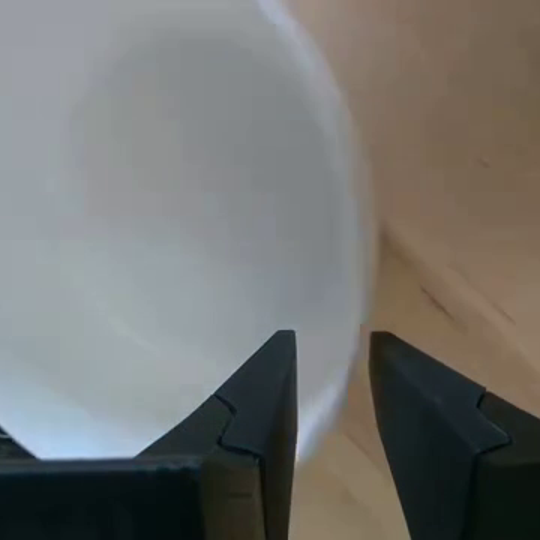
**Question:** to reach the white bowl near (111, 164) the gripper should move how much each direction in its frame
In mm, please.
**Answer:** left: 78 millimetres, up: 29 millimetres and forward: 83 millimetres

